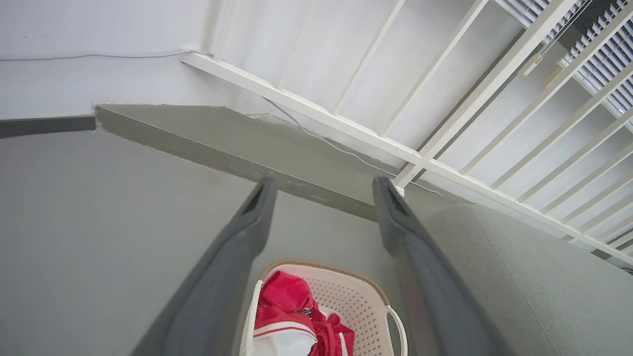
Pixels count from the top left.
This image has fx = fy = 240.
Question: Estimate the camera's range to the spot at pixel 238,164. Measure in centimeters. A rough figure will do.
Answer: 74

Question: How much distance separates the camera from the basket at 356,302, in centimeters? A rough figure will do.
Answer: 54

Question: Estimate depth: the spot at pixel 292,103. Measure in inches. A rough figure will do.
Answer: 30

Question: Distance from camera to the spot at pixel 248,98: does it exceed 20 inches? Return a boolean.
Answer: true

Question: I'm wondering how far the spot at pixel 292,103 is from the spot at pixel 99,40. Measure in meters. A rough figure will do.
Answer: 0.48

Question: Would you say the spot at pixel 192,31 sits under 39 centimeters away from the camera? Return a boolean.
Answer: false

